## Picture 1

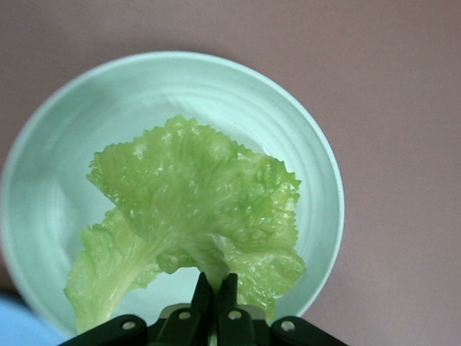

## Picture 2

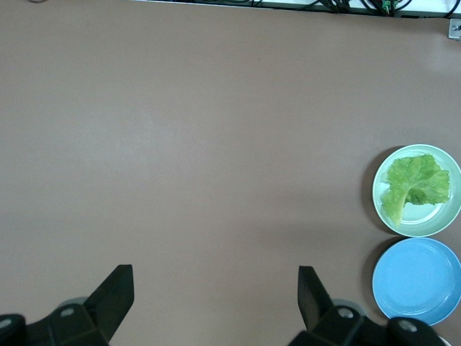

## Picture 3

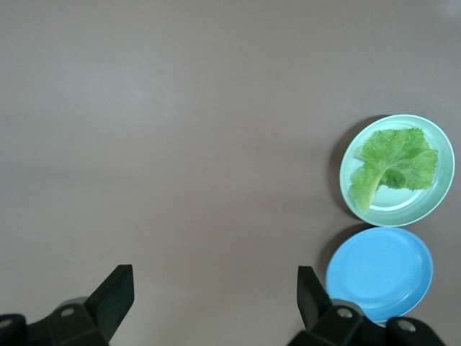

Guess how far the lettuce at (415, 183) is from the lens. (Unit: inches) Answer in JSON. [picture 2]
{"value_in": 23.4}
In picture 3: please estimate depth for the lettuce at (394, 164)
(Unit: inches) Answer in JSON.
{"value_in": 18.9}
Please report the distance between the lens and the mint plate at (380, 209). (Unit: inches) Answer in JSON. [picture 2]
{"value_in": 23.4}
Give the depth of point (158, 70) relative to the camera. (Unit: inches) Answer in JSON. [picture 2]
{"value_in": 23.7}
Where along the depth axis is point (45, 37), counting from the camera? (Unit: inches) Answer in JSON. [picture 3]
{"value_in": 18.1}
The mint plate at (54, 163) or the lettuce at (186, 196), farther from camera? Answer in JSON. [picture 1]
{"value": "mint plate"}
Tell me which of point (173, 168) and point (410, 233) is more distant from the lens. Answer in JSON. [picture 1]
{"value": "point (410, 233)"}
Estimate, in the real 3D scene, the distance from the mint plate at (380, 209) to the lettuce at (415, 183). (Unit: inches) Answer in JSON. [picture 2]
{"value_in": 3.6}
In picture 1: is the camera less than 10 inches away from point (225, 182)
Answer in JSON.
{"value": true}
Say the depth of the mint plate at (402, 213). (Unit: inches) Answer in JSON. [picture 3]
{"value_in": 19.9}
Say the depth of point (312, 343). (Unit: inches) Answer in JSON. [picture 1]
{"value_in": 3.9}
